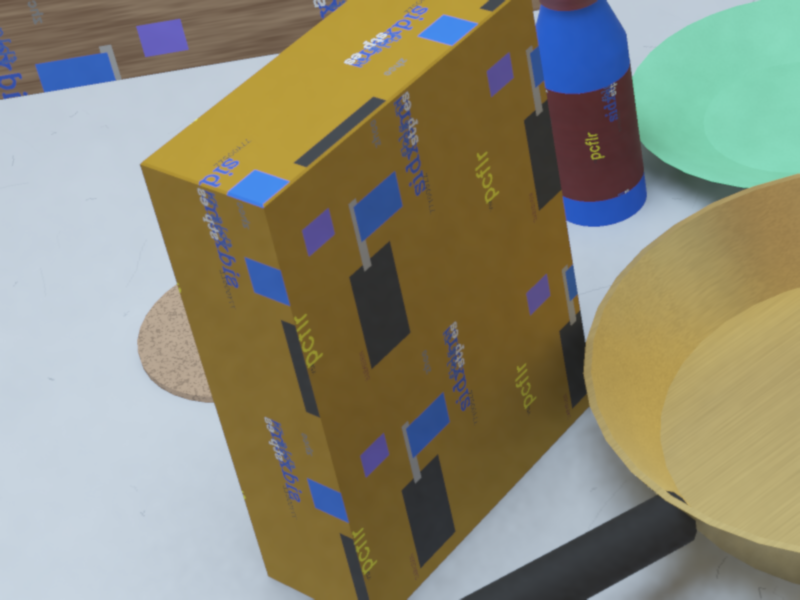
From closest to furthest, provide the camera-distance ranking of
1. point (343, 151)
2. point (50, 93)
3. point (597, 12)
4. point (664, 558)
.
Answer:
point (343, 151), point (664, 558), point (597, 12), point (50, 93)

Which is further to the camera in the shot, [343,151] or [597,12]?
[597,12]

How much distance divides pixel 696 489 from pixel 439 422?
0.370ft

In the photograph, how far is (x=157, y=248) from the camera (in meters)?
1.033

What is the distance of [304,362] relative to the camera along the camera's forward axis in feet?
2.361

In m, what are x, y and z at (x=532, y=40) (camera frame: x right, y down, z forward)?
(0.050, -0.097, 0.771)

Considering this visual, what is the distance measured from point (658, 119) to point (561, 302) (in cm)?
20.7

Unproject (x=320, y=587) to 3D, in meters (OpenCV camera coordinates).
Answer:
(-0.031, 0.114, 0.814)

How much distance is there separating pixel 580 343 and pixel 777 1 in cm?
29.6

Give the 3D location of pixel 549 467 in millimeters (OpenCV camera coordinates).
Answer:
(62, 70, 860)

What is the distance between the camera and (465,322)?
0.790m

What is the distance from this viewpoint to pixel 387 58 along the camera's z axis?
735 millimetres

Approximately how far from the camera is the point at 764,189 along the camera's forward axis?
90.9 cm

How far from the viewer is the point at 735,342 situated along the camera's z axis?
2.934 ft

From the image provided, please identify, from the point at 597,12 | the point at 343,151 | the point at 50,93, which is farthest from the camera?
the point at 50,93

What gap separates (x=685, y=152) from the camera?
993 millimetres

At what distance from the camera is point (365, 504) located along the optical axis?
0.773m

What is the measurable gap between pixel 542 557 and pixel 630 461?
6.5 centimetres

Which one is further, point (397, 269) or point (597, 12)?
point (597, 12)

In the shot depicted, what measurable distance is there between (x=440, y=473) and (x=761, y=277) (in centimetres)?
19.4

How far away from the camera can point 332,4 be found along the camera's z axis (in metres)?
1.465

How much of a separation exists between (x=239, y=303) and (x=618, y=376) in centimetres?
19.7

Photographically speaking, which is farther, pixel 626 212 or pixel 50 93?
pixel 50 93
